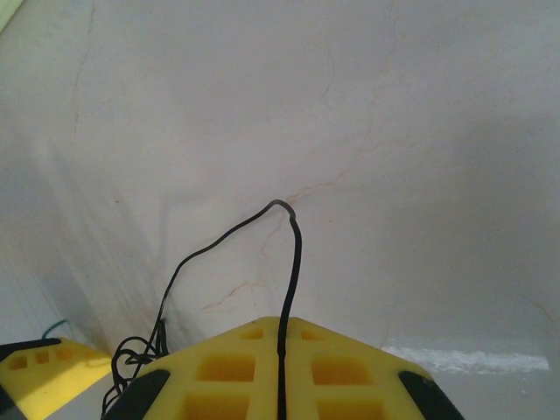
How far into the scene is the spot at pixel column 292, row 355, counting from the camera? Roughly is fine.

3in from the camera.

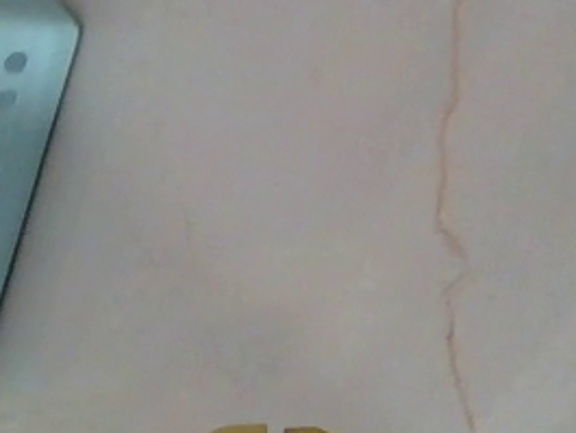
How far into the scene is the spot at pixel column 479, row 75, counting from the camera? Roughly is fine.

7in from the camera.

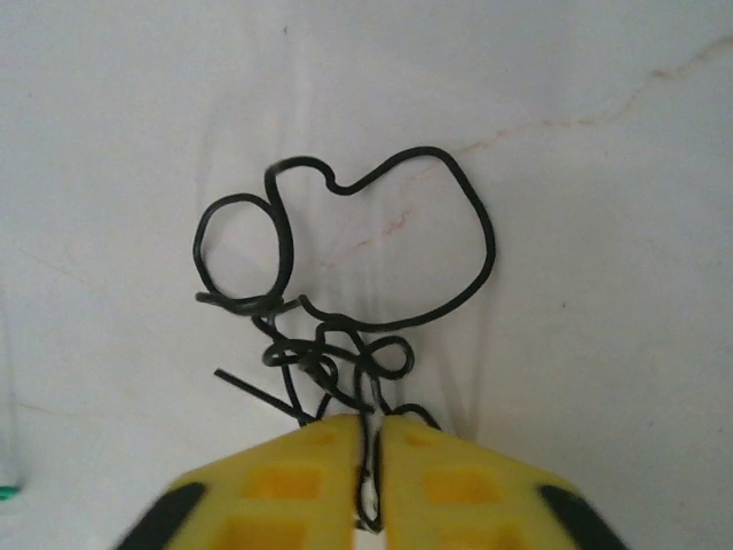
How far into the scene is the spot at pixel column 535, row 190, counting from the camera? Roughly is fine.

3in from the camera.

